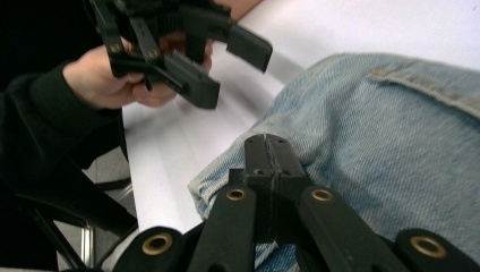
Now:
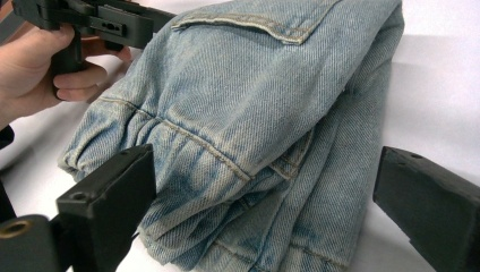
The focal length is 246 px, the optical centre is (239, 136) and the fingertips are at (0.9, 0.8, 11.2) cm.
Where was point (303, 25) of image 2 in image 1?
out of view
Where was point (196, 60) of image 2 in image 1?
[411, 152]
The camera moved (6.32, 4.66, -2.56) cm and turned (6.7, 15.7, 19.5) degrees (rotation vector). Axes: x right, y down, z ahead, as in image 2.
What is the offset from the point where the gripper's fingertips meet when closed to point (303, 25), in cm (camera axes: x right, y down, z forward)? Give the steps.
Same point in image 1: out of view, so can't triangulate
Depth ≈ 12.7 cm
Right of the camera = (x - centre x) * depth / focal length = (303 - 239) * 12.7 / 246 = 3.3 cm
Down from the camera = (y - centre y) * depth / focal length = (25 - 136) * 12.7 / 246 = -5.7 cm
Offset = (right, down, depth) - fingertips = (3.3, -5.7, 12.7) - (0.9, 0.8, 11.2) = (2.4, -6.5, 1.5) cm
Between the fingers? no
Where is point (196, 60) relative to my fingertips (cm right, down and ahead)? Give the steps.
Same point in image 1: (411, 152)
Lens distortion: small
Without the rotation = (411, 152) rotated by (-6.7, -15.7, -19.5) degrees = (327, 136)
Parallax in x = 327 - 196 = 131 px
Pixels from centre = 327 - 239 = 88 px
Depth = (focal length * move right - pixels from centre * move ahead) / parallax = (246 * 6.32 - 88 * (-2.56)) / 131 = (1554.72 - (-225.28)) / 131 = 1780 / 131 = 13.6 cm
Right of the camera = (x - centre x) * depth / focal length = (196 - 239) * 13.6 / 246 = -2.4 cm
Down from the camera = (y - centre y) * depth / focal length = (60 - 136) * 13.6 / 246 = -4.2 cm
Offset = (right, down, depth) - fingertips = (-2.4, -4.2, 13.6) - (0.9, 0.8, 11.2) = (-3.3, -5.0, 2.4) cm
Between the fingers? no
